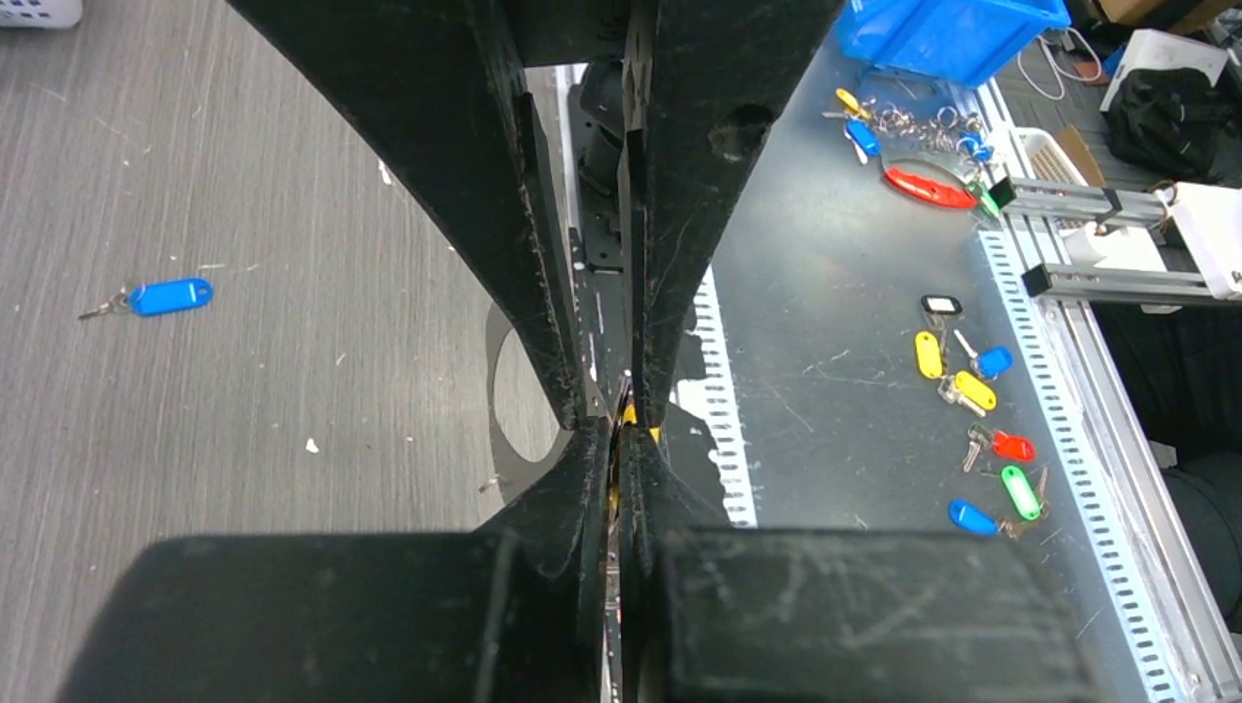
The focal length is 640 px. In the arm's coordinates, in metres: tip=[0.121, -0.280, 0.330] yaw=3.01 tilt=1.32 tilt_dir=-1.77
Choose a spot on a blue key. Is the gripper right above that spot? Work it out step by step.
Blue key: pixel (170, 296)
Spot straight below the gripper: (610, 431)
Error right in the picture: about -0.240 m
Error up in the picture: about 0.172 m
Picture right, in the arm's axes = (cos(yaw), sin(yaw)) = (cos(3.01), sin(3.01)) = (-0.991, 0.131)
Picture up, in the arm's axes = (-sin(yaw), cos(yaw)) = (-0.131, -0.991)
Move = error right * picture right + error up * picture up = -0.240 * (-0.991, 0.131) + 0.172 * (-0.131, -0.991) = (0.215, -0.202) m
New position = tip + move = (0.121, -0.280) + (0.215, -0.202) = (0.336, -0.482) m
Length of the move = sqrt(0.215^2 + (-0.202)^2) = 0.295 m
Lined up (within 0.02 m)? 0.295 >= 0.02, so no
